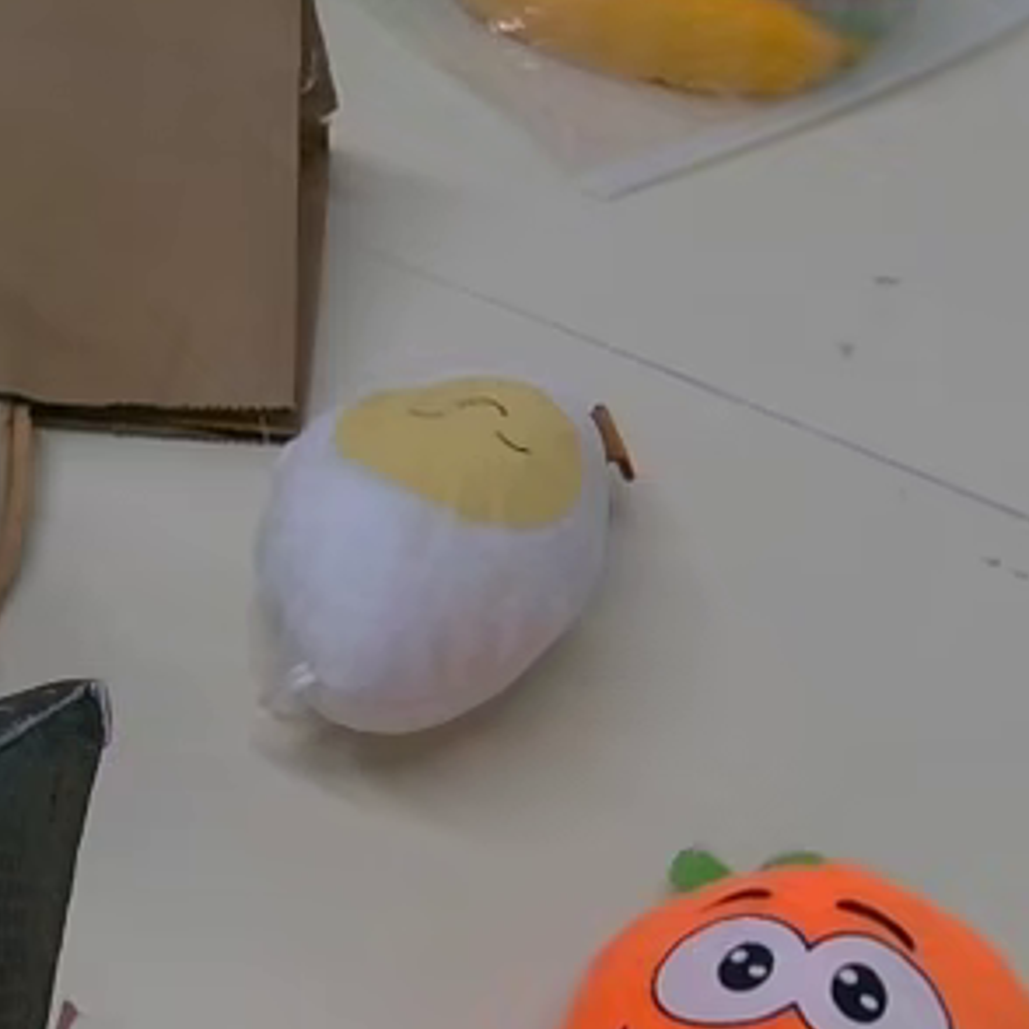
Please provide the camera-relative position of the white-and-yellow egg plush as an (x, y, z) triple in cm, using the convention x right, y down, z forward.
(-0.1, -0.5, 24.1)
